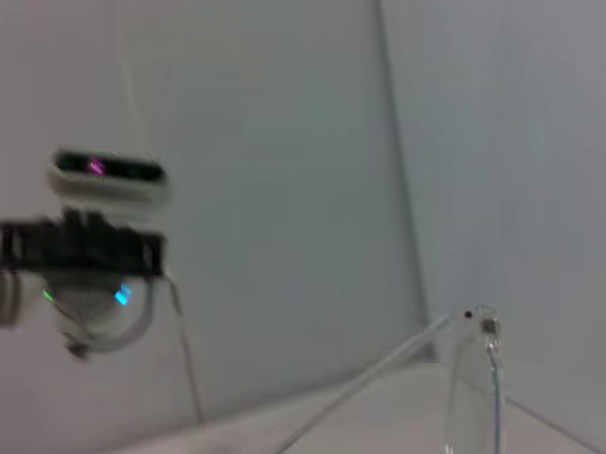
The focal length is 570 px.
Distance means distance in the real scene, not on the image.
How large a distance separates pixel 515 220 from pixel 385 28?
1.112 feet

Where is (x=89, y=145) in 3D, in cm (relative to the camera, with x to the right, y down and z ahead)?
(-27.4, -10.4, 72.1)

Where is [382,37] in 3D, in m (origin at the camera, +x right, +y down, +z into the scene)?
(0.103, -0.271, 0.816)

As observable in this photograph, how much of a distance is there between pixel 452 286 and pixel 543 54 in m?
0.36

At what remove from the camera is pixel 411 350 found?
91.1cm

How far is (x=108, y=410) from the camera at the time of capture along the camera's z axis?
80.0cm

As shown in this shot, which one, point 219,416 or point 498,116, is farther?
point 219,416

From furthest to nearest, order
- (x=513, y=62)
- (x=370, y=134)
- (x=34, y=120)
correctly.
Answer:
(x=370, y=134) > (x=34, y=120) > (x=513, y=62)

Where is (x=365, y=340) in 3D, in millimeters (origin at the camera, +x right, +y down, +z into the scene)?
(89, 178, 907)

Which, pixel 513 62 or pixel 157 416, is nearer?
pixel 513 62

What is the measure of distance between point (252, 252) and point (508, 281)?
349mm

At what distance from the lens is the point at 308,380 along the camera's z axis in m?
0.87

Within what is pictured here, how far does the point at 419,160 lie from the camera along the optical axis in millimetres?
802

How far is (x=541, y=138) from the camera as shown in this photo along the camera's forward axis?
22.18 inches

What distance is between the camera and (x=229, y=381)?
33.38 inches

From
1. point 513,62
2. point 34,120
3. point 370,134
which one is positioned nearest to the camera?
point 513,62

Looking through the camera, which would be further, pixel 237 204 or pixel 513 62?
pixel 237 204

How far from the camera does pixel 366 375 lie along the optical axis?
0.85m

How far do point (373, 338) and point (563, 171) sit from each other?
0.45 meters

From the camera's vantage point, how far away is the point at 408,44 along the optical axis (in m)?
0.75

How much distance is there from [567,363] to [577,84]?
0.955 ft

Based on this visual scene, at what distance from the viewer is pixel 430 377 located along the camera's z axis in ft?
2.68

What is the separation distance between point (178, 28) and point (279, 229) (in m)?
0.30
